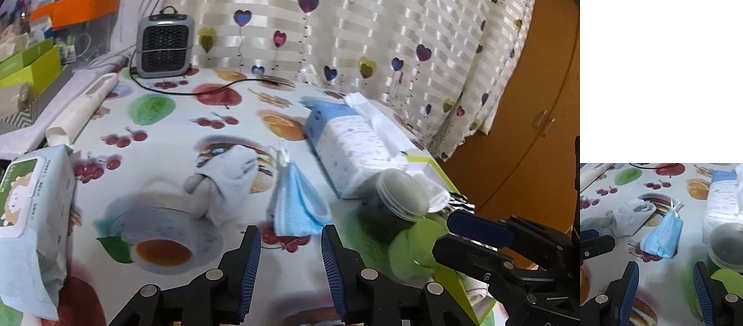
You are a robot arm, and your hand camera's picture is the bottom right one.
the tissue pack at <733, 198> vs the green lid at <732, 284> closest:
green lid
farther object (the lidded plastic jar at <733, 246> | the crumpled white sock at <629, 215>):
crumpled white sock
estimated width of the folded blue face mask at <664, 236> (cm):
5
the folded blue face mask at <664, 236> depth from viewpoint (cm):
25
